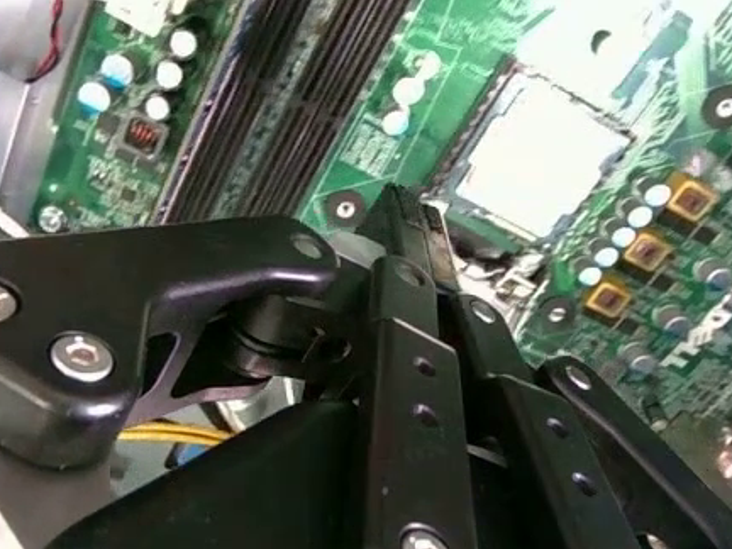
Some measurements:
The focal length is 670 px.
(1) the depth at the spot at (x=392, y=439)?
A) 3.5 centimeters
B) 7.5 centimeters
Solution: B) 7.5 centimeters
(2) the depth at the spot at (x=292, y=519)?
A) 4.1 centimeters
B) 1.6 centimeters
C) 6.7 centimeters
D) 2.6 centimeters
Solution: C) 6.7 centimeters
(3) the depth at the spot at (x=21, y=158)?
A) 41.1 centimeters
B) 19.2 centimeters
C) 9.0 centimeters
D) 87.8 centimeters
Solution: B) 19.2 centimeters
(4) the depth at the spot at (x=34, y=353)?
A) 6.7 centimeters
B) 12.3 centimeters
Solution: A) 6.7 centimeters
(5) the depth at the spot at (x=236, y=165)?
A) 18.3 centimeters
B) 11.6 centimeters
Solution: A) 18.3 centimeters
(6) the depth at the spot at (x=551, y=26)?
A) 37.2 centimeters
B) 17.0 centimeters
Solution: B) 17.0 centimeters
